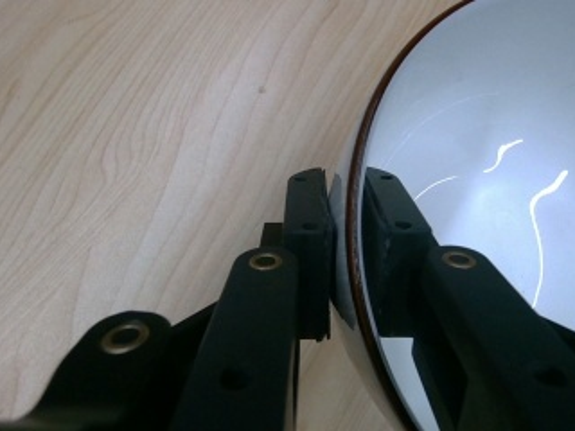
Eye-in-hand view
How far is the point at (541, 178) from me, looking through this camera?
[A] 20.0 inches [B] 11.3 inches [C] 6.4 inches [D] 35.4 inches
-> C
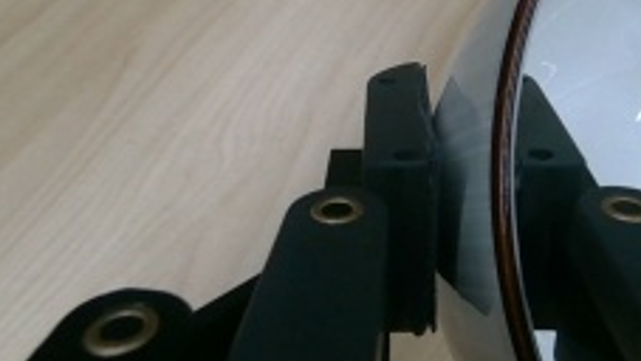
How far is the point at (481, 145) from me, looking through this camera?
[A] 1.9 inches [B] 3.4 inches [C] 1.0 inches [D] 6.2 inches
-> B
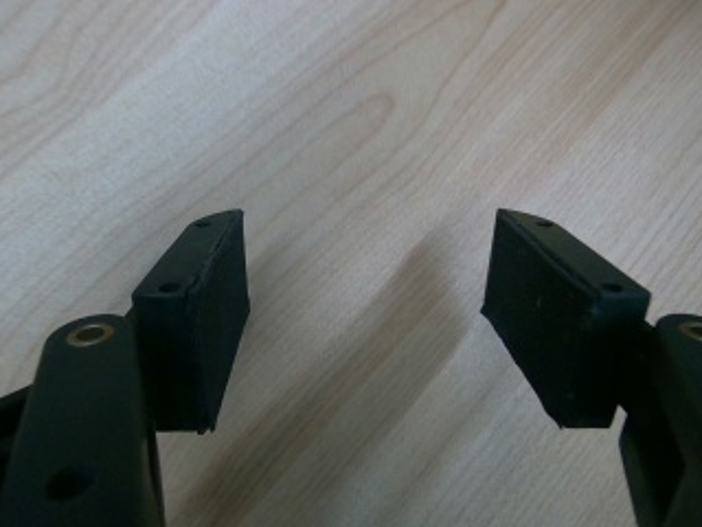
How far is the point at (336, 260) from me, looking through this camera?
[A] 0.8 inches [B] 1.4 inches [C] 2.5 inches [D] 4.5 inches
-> D
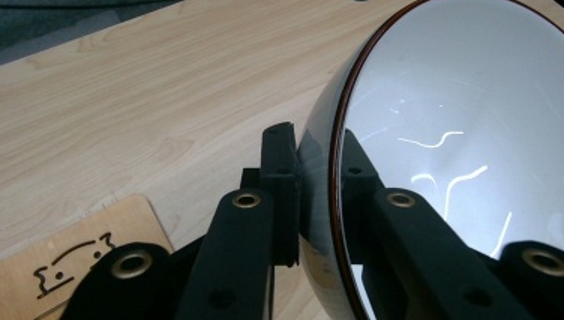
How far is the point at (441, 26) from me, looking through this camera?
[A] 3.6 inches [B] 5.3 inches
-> B
